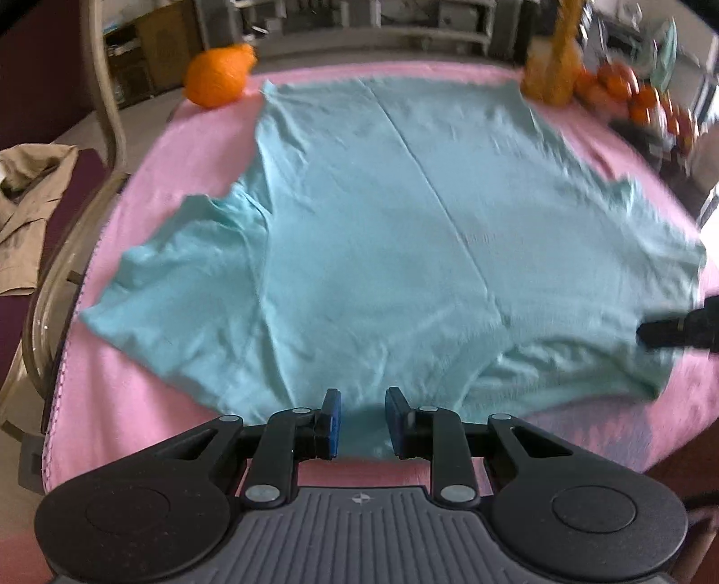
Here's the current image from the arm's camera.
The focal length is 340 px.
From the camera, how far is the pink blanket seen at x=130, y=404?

about 162 mm

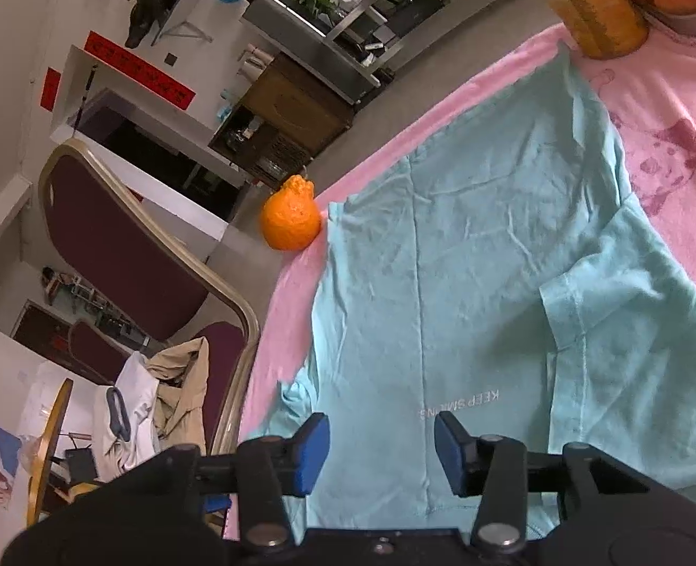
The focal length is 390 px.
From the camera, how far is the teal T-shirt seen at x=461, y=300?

about 294 mm

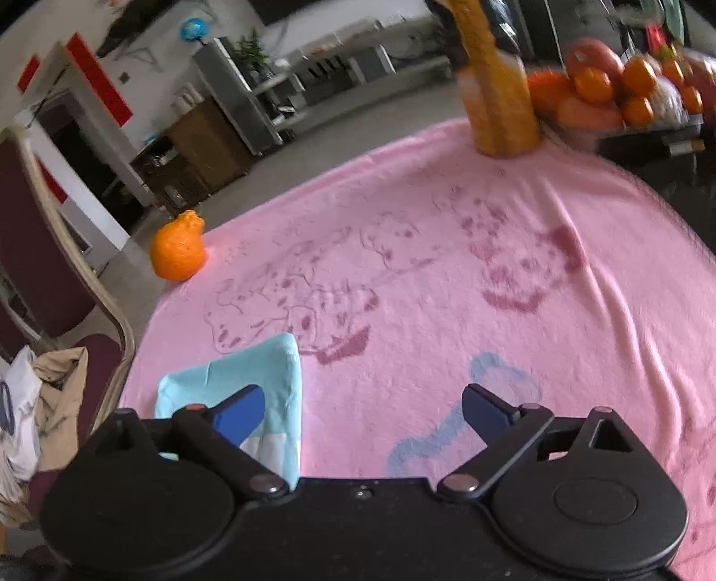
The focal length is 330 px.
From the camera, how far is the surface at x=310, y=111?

about 1903 mm

